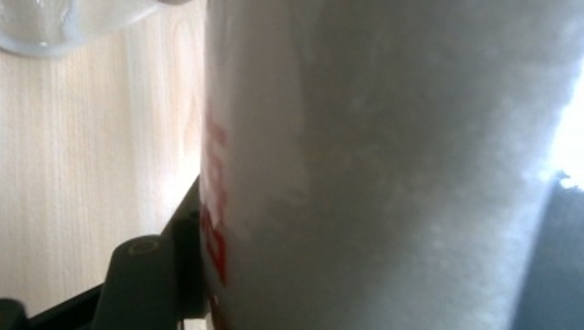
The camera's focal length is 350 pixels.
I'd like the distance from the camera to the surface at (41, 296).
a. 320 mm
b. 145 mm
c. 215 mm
b
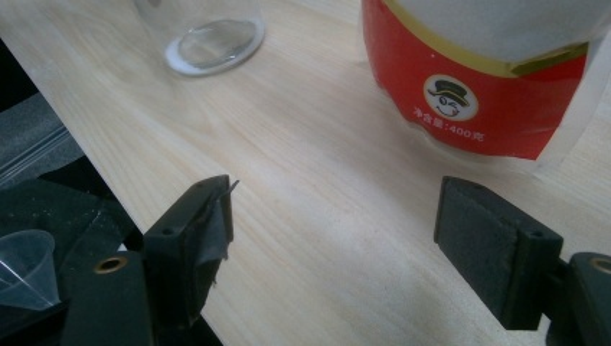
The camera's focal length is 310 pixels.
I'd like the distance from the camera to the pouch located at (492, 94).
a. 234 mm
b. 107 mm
b
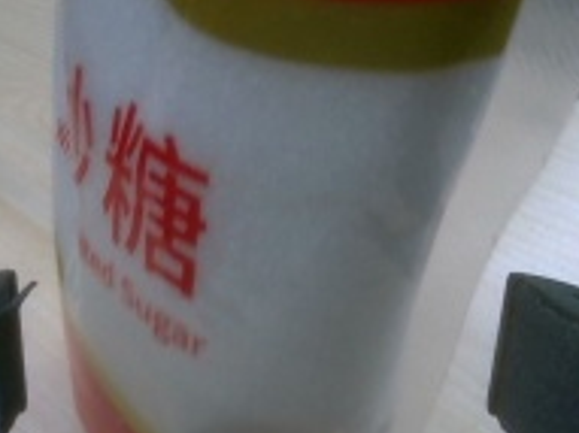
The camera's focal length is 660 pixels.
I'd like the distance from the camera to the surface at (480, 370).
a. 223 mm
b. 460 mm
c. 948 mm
a
